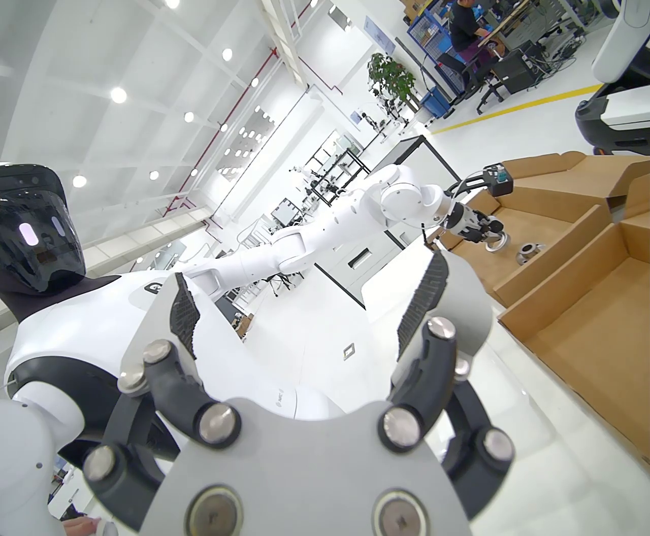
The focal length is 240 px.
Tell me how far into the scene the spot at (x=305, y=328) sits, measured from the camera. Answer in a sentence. From where the picture was taken, the spot at (x=305, y=328) is about 3.23 metres away.
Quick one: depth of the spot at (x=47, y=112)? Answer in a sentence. The scene depth at the spot at (x=47, y=112) is 2.65 metres.
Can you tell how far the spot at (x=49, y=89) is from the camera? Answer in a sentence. The camera's distance to the spot at (x=49, y=89) comes out to 2.49 metres.
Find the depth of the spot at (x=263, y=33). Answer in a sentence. The spot at (x=263, y=33) appears at a camera distance of 4.42 metres.
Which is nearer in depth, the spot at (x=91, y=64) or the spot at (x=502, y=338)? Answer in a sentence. The nearer to the camera, of the spot at (x=91, y=64) and the spot at (x=502, y=338), is the spot at (x=502, y=338).
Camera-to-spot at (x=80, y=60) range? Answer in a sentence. In camera coordinates, the spot at (x=80, y=60) has a depth of 2.56 metres.
